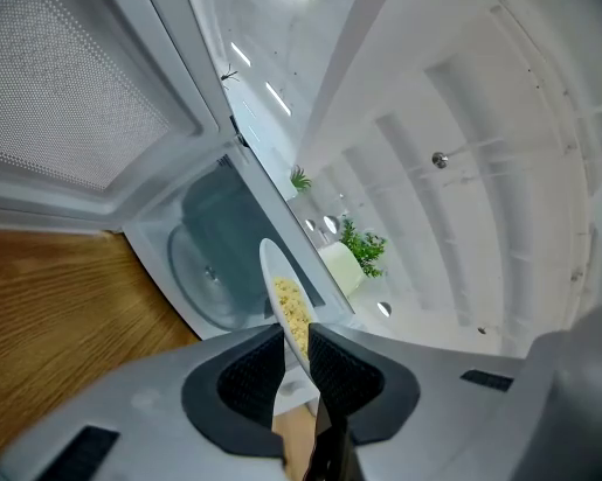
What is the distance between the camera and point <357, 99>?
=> The camera sees point <357, 99> at a depth of 1.658 meters.
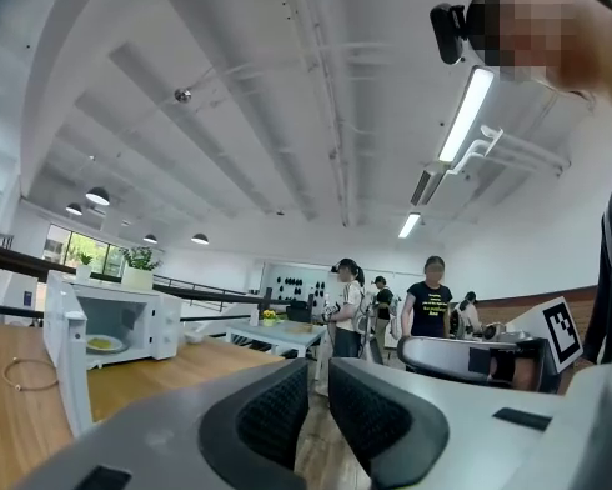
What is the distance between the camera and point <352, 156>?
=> The camera sees point <352, 156> at a depth of 3.011 meters.
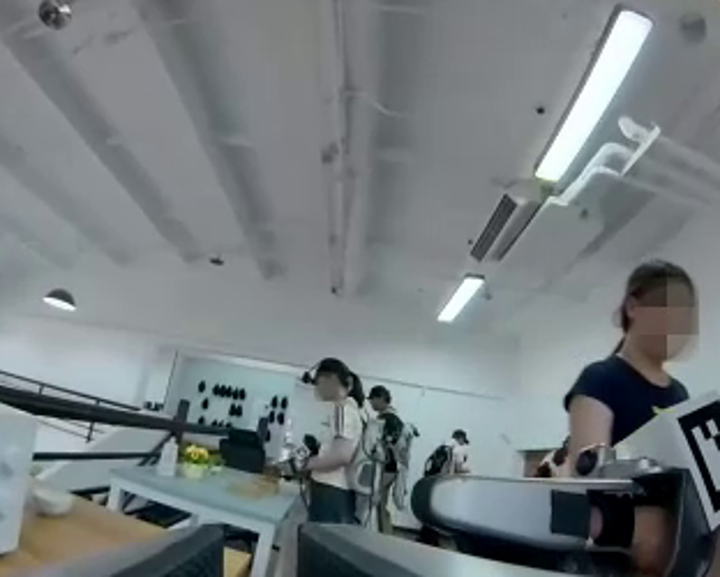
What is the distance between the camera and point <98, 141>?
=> The camera sees point <98, 141> at a depth of 2.931 meters.
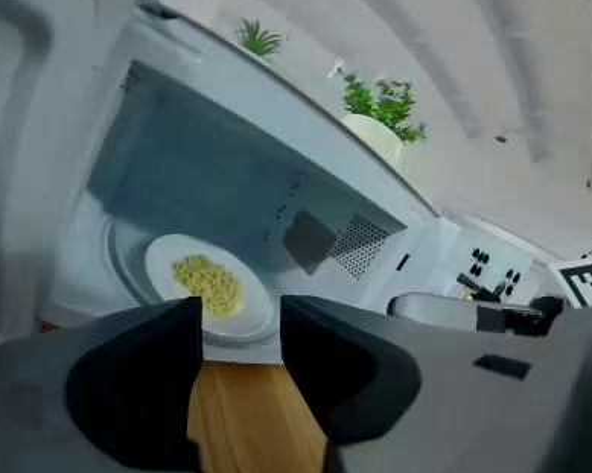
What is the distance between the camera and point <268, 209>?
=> The camera sees point <268, 209> at a depth of 0.436 meters.
